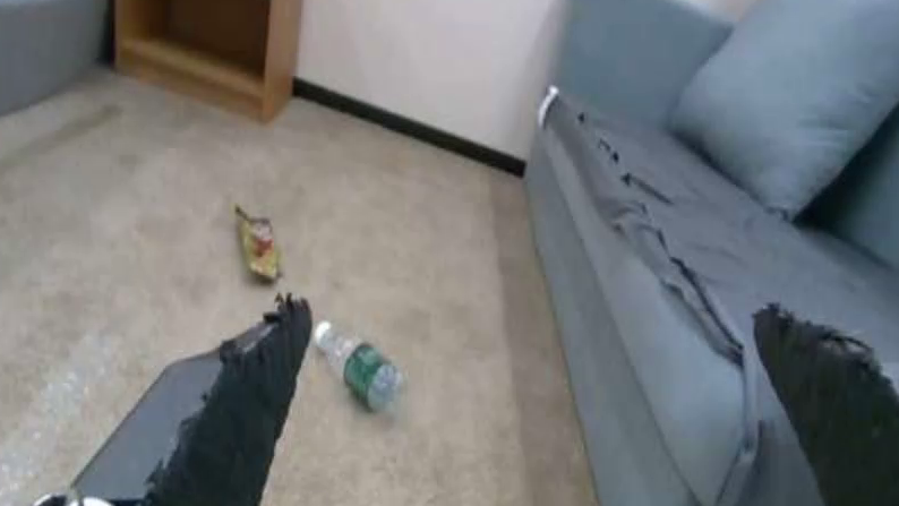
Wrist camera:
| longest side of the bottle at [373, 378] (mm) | 160 |
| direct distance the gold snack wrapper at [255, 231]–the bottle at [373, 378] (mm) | 447 |
